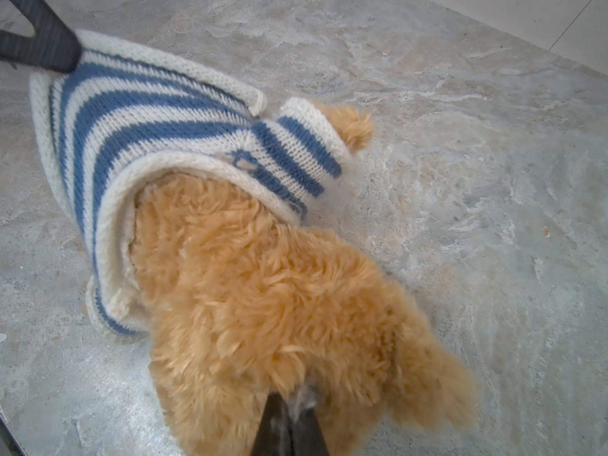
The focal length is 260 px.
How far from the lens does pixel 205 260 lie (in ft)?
0.323

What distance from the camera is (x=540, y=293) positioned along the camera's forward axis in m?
0.244

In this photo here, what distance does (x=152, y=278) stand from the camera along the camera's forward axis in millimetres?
104

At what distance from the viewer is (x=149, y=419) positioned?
16.6 centimetres

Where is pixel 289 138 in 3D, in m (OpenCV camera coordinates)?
(-0.008, -0.038, 0.122)

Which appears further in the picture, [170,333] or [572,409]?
[572,409]

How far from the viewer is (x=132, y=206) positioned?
106 millimetres

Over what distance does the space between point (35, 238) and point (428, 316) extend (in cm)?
35.6

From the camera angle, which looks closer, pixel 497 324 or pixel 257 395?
pixel 257 395

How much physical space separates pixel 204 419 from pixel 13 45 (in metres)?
0.162

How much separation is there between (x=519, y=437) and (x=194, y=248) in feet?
0.842

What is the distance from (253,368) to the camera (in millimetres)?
82

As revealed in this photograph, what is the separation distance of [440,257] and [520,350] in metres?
0.088

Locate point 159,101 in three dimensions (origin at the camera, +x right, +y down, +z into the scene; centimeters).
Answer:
(-6.7, -5.4, 11.6)

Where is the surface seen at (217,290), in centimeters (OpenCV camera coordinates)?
(-3.3, 2.2, 9.3)

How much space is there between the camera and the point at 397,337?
98mm

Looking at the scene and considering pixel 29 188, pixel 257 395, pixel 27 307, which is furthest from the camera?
pixel 29 188

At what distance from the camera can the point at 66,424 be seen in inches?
6.23

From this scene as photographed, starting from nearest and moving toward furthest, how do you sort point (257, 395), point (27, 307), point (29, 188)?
point (257, 395) → point (27, 307) → point (29, 188)

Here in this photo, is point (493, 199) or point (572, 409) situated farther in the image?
point (493, 199)

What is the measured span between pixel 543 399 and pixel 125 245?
0.989 ft

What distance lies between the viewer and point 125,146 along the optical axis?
0.106 metres

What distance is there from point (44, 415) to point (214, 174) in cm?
21.2
